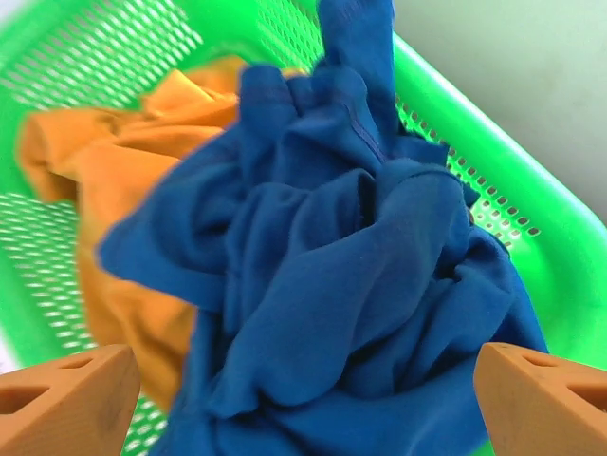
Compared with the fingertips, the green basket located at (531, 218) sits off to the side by 4.5 in to the right.
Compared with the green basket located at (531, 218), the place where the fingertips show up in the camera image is lower.
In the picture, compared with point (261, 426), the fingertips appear higher.
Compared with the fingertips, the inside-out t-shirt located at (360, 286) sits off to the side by 0.7 in to the right.
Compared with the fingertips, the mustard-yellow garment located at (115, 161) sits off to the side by 4.4 in to the left.
